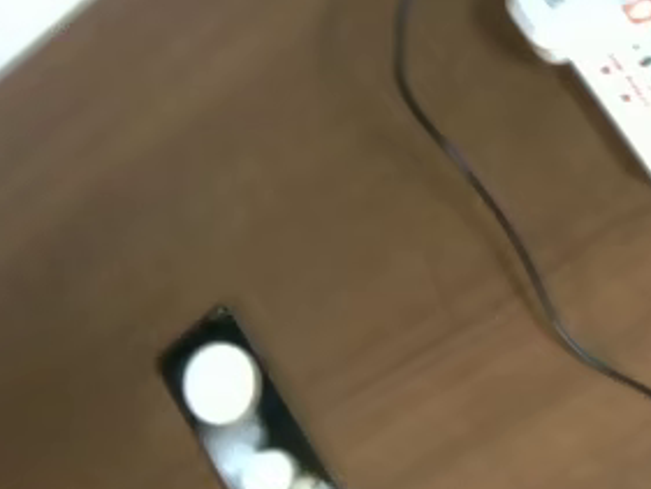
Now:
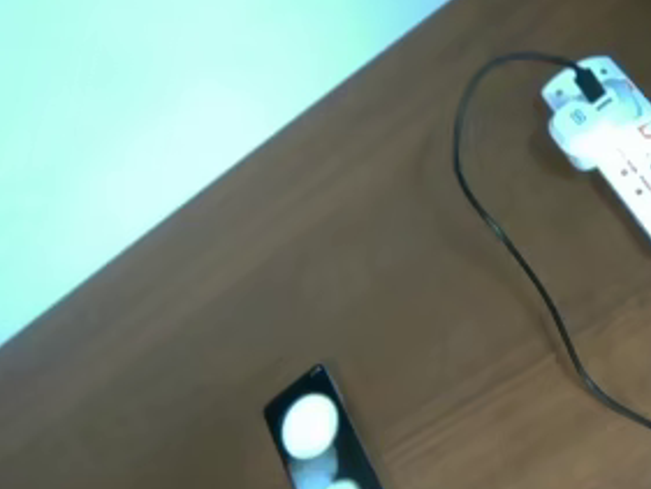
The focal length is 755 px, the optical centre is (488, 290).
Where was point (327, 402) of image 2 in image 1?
[239, 354]
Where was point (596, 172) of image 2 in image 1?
[569, 67]
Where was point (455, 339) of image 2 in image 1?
[394, 276]
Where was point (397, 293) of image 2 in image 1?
[313, 212]
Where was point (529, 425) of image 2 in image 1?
[495, 385]
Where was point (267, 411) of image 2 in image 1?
[161, 363]
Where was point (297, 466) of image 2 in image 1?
[210, 433]
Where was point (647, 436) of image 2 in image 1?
[637, 401]
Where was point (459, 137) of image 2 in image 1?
[378, 0]
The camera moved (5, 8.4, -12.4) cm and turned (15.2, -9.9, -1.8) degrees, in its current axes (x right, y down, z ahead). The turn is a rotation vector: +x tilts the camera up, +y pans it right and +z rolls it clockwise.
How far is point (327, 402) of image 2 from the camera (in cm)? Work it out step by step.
Same point in image 1: (239, 354)
Lens distortion: small
With the camera's turn undone = (239, 354) rotated by (-15.2, 9.9, 1.8) degrees = (363, 552)
Disparity in y = 552 - 402 = 150 px
Pixels from centre = 552 - 290 = 262 px
Depth = (focal length × move down - pixels from centre × move ahead) / disparity = (755 × 8.4 - 262 × (-12.4)) / 150 = (6342 - (-3248.8)) / 150 = 9590.8 / 150 = 63.9 cm
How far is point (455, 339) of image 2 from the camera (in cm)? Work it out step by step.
Same point in image 1: (394, 276)
Lens distortion: small
With the camera's turn undone = (394, 276) rotated by (-15.2, 9.9, 1.8) degrees = (522, 479)
Disparity in y = 479 - 339 = 140 px
Pixels from centre = 479 - 290 = 189 px
Depth = (focal length × move down - pixels from centre × move ahead) / disparity = (755 × 8.4 - 189 × (-12.4)) / 140 = (6342 - (-2343.6)) / 140 = 8685.6 / 140 = 62.0 cm
